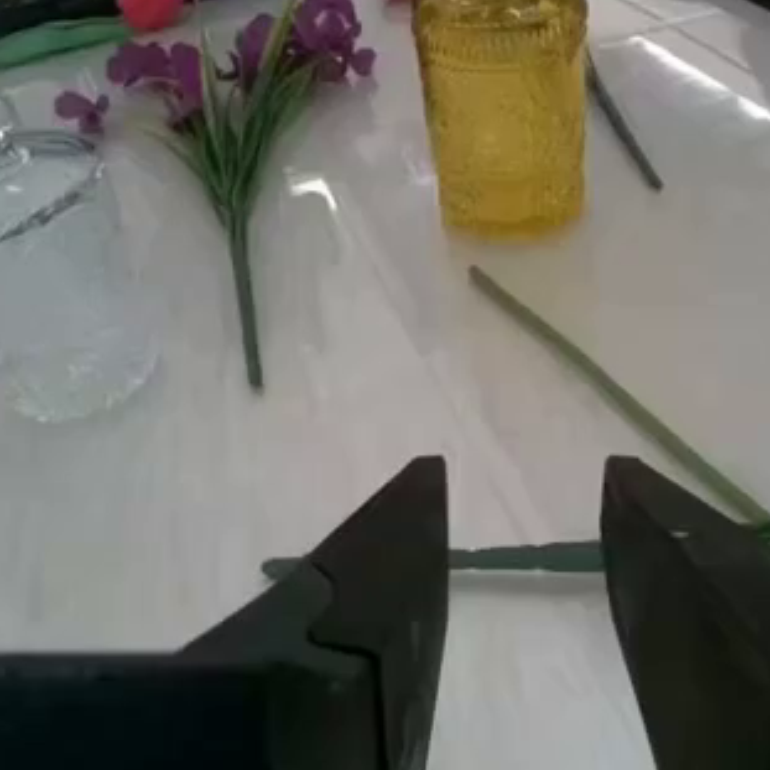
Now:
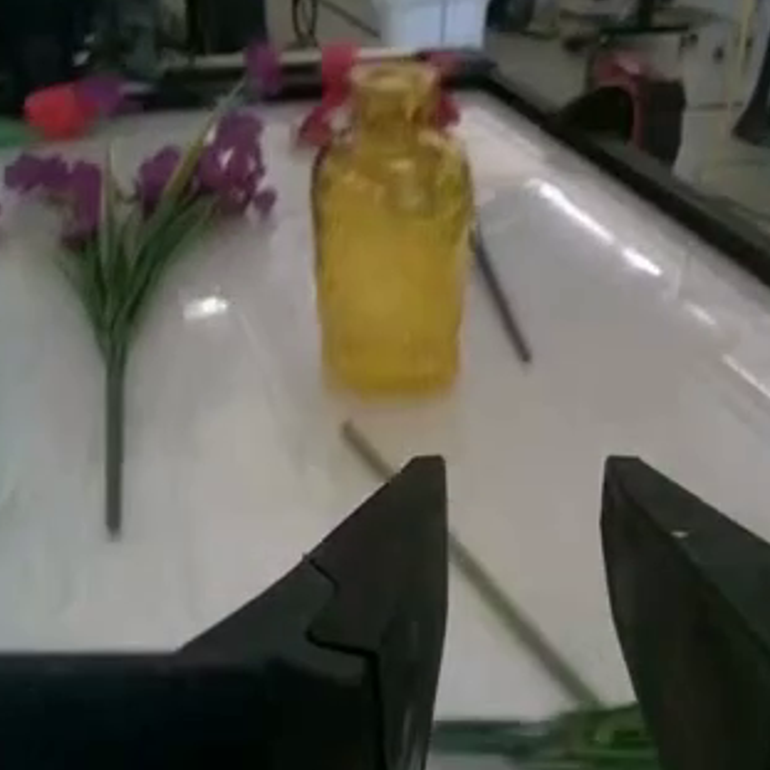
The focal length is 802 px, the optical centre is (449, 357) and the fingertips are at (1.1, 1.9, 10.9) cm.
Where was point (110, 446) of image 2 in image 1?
[243, 312]
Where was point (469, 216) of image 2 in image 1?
[583, 32]
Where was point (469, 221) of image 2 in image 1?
[583, 38]
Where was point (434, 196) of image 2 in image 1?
[544, 9]
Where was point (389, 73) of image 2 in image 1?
out of view
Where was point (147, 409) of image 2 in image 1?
[272, 278]
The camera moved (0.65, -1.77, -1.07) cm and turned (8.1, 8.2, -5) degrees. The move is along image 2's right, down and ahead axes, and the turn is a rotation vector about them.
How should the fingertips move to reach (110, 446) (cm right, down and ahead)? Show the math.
Same point in image 1: (243, 312)
Lens distortion: small
Without the rotation = (243, 312) rotated by (-8.1, -8.2, 5) degrees = (115, 402)
Shift in y = 402 - 446 = -44 px
Pixels from centre = 402 - 357 = 45 px
Depth = (focal length * move down - pixels from centre * move ahead) / shift = (802 * (-1.77) - 45 * (-1.07)) / (-44) = (-1419.54 - (-48.15)) / (-44) = -1371.39 / (-44) = 31.2 cm
Right of the camera ≈ -13.3 cm
Down from the camera ≈ 3.5 cm
Offset = (right, down, depth) - fingertips = (-13.3, 3.5, 31.2) - (1.1, 1.9, 10.9) = (-14.4, 1.6, 20.3) cm
Between the fingers? no
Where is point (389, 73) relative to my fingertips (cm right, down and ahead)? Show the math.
Same point in image 1: out of view, so can't triangulate
Depth ≈ 29.7 cm
Right of the camera = (x - centre x) * depth / focal length = (389 - 449) * 29.7 / 802 = -2.2 cm
Down from the camera = (y - centre y) * depth / focal length = (73 - 357) * 29.7 / 802 = -10.5 cm
Offset = (right, down, depth) - fingertips = (-2.2, -10.5, 29.7) - (1.1, 1.9, 10.9) = (-3.3, -12.4, 18.8) cm
Between the fingers? no
